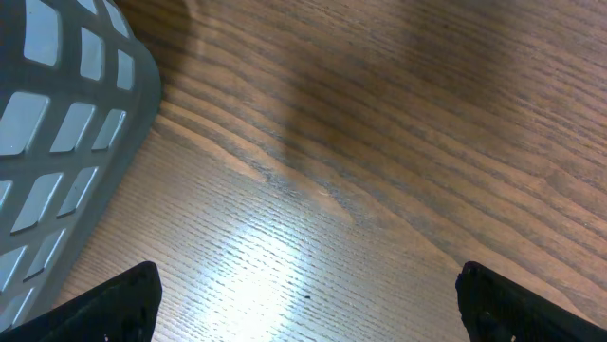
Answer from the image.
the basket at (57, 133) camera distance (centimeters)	11.2
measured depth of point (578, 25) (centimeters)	17.3
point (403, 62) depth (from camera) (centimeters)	18.2
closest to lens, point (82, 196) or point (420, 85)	point (82, 196)
